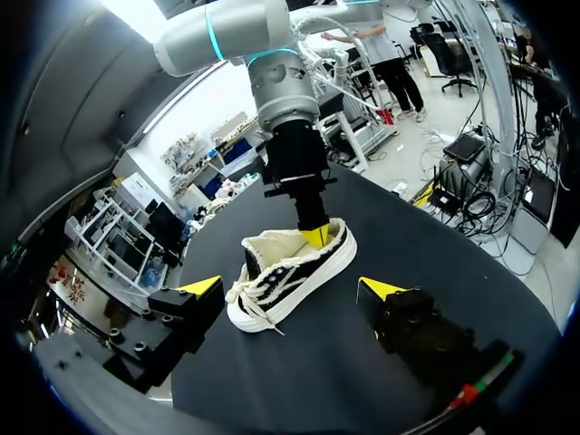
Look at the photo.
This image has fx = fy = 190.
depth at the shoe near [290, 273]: 0.251 m
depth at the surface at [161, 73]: 2.531 m
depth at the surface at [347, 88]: 1.609 m
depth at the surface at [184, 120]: 3.478 m
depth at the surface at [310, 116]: 0.259 m
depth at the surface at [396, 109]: 2.140 m
